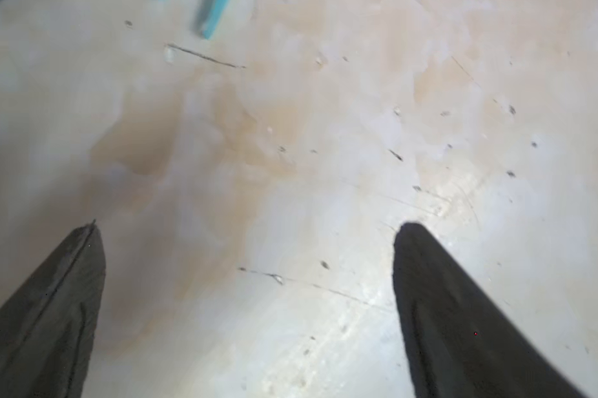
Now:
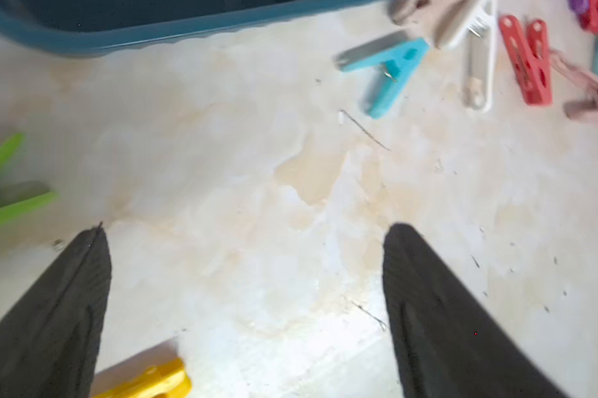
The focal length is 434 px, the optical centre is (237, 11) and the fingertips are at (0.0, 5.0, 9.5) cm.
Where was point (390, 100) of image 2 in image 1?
[221, 6]
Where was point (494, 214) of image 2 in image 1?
[412, 87]
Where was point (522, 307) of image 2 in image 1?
[474, 183]
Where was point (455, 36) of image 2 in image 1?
out of view
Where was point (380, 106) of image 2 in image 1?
[211, 19]
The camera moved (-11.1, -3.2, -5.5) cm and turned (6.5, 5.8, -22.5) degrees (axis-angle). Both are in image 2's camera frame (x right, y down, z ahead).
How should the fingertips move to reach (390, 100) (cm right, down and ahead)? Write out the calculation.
In image 1: (221, 6)
Lens distortion: small
With the camera's turn undone = (221, 6) rotated by (-6.5, -5.8, 22.5) degrees = (171, 40)
Shift in x = 171 - 390 = -219 px
Pixels from centre = 171 - 237 = -66 px
Depth = (focal length × move right - pixels from centre × move ahead) / shift = (434 × (-11.1) - (-66) × (-5.5)) / (-219) = (-4817.4 - 363) / (-219) = -5180.4 / (-219) = 23.7 cm
Right of the camera ≈ 8.4 cm
Down from the camera ≈ 4.5 cm
From the fingertips = (right, down, depth) - fingertips = (8.4, 4.5, 23.7) - (0.0, 5.0, 9.5) = (8.4, -0.5, 14.2) cm
If I closed now, would that point be between the fingertips? no
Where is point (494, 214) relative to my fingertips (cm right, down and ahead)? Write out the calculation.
In image 1: (412, 87)
Lens distortion: small
With the camera's turn undone = (412, 87) rotated by (-6.5, -5.8, 22.5) degrees = (317, 188)
Shift in x = 317 - 494 = -177 px
Pixels from centre = 317 - 237 = 80 px
Depth = (focal length × move right - pixels from centre × move ahead) / shift = (434 × (-11.1) - 80 × (-5.5)) / (-177) = (-4817.4 - (-440)) / (-177) = -4377.4 / (-177) = 24.7 cm
Right of the camera ≈ 14.7 cm
Down from the camera ≈ 10.8 cm
From the fingertips = (right, down, depth) - fingertips = (14.7, 10.8, 24.7) - (0.0, 5.0, 9.5) = (14.7, 5.8, 15.2) cm
If I closed now, would that point be between the fingertips? no
